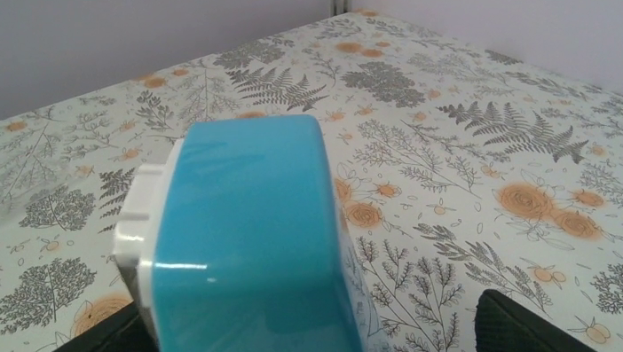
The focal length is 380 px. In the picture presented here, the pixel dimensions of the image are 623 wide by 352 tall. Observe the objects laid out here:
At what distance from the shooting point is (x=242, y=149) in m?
0.07

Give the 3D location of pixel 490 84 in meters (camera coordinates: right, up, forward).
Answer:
(0.230, 0.117, 0.486)

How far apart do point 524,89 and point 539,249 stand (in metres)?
0.27

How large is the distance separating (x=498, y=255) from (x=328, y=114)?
23.9 cm

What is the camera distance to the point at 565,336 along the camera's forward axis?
6.8 centimetres

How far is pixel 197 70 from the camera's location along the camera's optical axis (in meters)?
0.54

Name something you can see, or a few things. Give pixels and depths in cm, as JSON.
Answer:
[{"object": "metronome", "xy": [247, 249], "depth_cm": 5.0}]

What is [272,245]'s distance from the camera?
0.05 m

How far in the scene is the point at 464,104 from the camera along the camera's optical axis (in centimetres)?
45.2

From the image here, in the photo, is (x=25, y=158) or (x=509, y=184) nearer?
(x=509, y=184)

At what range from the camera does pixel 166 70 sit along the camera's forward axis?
21.55 inches

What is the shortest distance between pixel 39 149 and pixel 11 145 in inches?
1.46

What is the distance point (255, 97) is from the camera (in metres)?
0.48

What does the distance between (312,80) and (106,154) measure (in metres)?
0.26

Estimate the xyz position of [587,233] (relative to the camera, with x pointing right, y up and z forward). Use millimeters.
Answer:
(220, -46, 297)

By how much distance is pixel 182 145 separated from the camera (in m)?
0.07

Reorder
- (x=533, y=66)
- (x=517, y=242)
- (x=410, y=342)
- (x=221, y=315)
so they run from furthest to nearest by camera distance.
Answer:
1. (x=533, y=66)
2. (x=517, y=242)
3. (x=410, y=342)
4. (x=221, y=315)

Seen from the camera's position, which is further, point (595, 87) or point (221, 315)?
point (595, 87)
